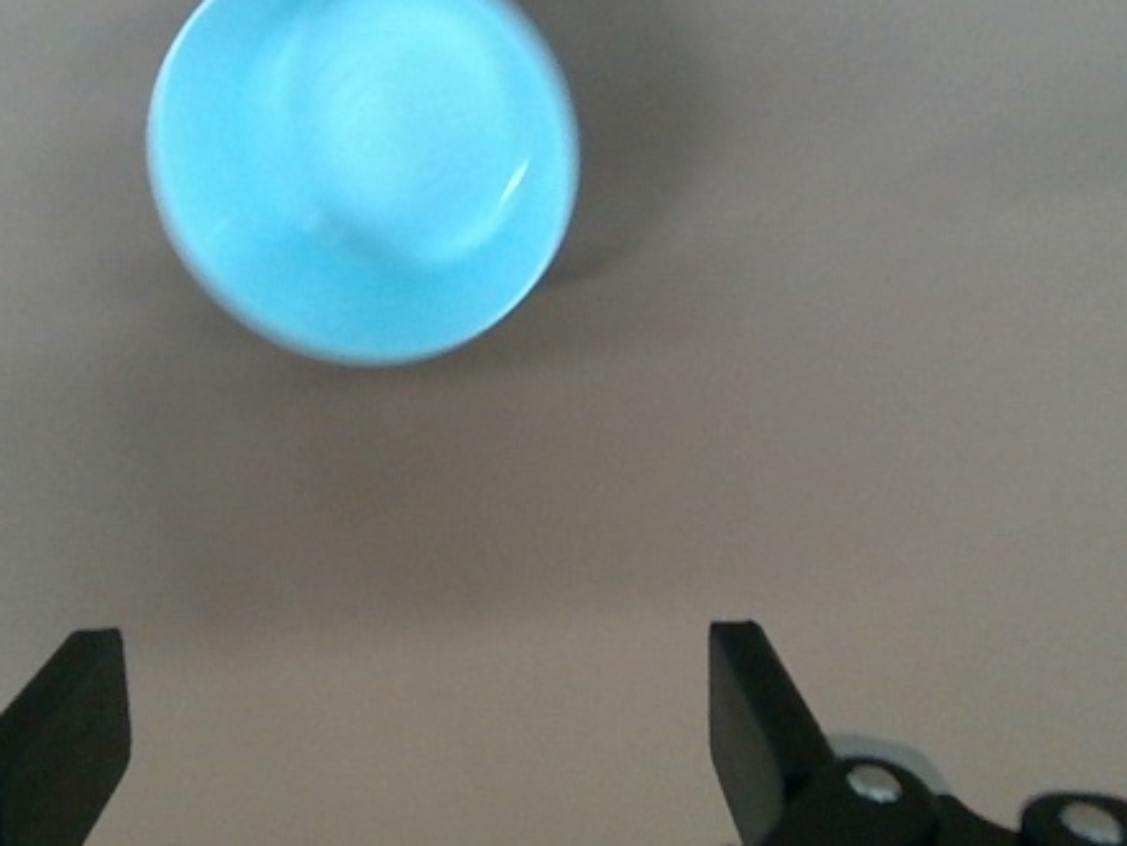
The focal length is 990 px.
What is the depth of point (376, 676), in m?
0.401
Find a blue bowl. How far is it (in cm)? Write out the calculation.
Location: (366, 152)
Edge pixels: (215, 297), (510, 3)
Span in the image = √((510 - 215)² + (297 - 3)²) = 416 px
Physical span ≈ 12.6 cm
Depth = focal length × physical span / span in the image = 990 × 12.6 / 416 = 30.0 cm
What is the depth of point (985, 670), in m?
0.360
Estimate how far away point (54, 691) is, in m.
0.128
